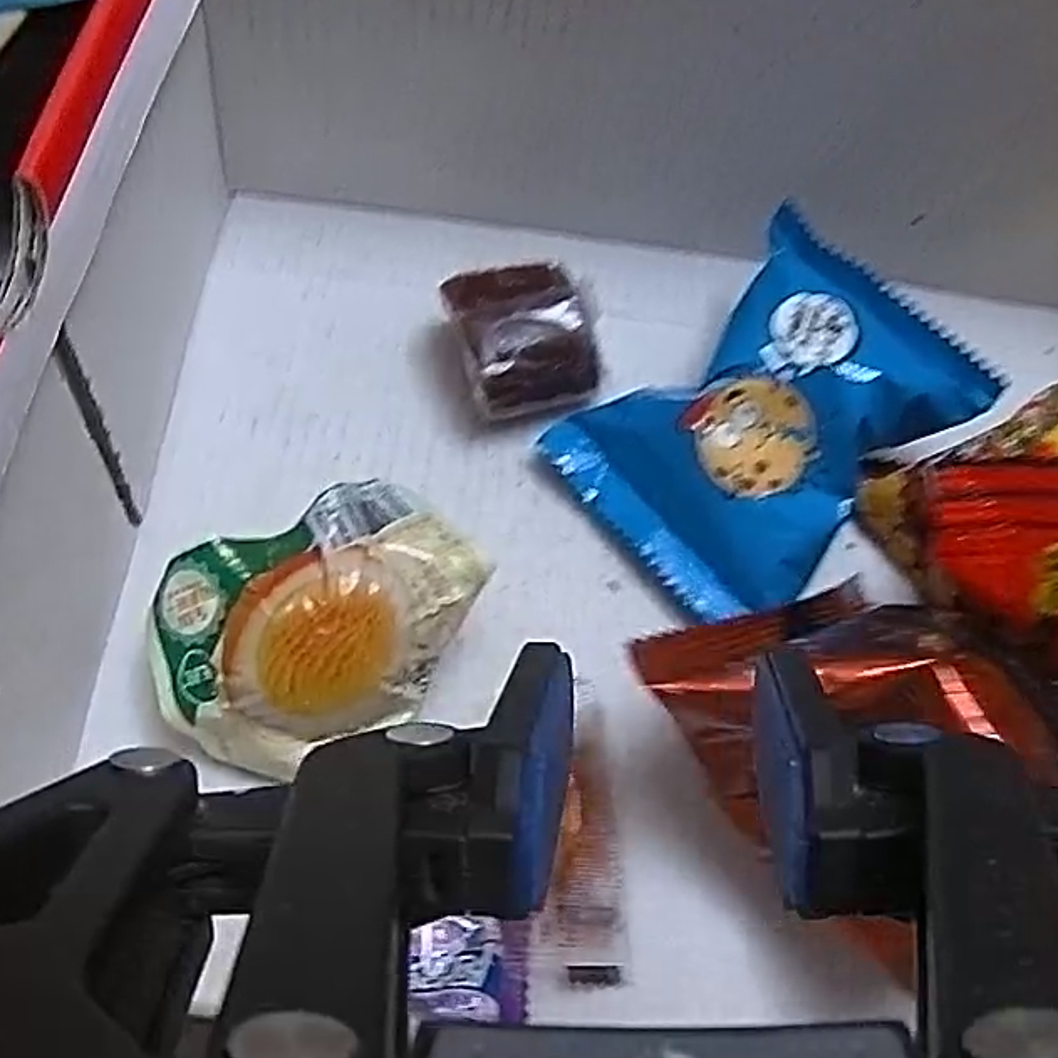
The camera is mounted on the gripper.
Prompt: is the dark brown wrapped square more than 2 in across
Response: no

Prompt: right or left: where does the green-and-orange round-print packet near (x=309, y=617) have to go to get to the dark brown wrapped square?
Response: right

Prompt: Compared to the green-and-orange round-print packet near (x=309, y=617), is the blue cookie packet near (x=762, y=416) more to the left or to the right in this photo?
Response: right

Prompt: When the green-and-orange round-print packet near (x=309, y=617) is moved to the dark brown wrapped square, is the motion up or down in the image?
Response: up

Prompt: Toward the blue cookie packet near (x=762, y=416), does the green-and-orange round-print packet near (x=309, y=617) need to move up or down in the image?
Response: up

